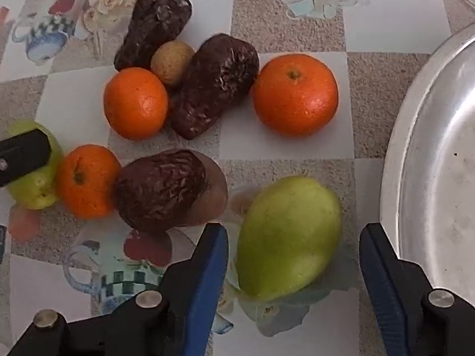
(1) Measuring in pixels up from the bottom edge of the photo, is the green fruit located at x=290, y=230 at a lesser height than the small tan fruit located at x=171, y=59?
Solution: Yes
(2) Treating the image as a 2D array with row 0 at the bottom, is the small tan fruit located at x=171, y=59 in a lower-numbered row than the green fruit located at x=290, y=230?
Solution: No
